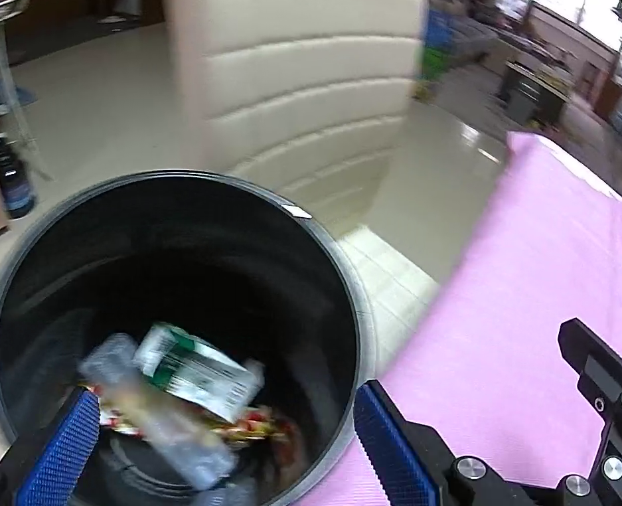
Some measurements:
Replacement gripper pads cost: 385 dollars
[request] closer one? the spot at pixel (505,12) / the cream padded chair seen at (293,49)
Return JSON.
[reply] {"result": "cream padded chair seen at (293,49)"}
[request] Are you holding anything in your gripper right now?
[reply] No, my gripper's fingers are apart with nothing held between them.
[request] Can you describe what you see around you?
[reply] I'm looking down at a round black bin with some wrappers and clear plastic inside it. Beside it is a surface covered in pink cloth, and behind it is a cream padded piece of furniture on a shiny light floor. More of the room, with furniture and a bright window, is visible in the background.
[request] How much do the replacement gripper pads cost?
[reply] 385 dollars
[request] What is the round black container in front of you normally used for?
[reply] It is normally used for collecting rubbish.
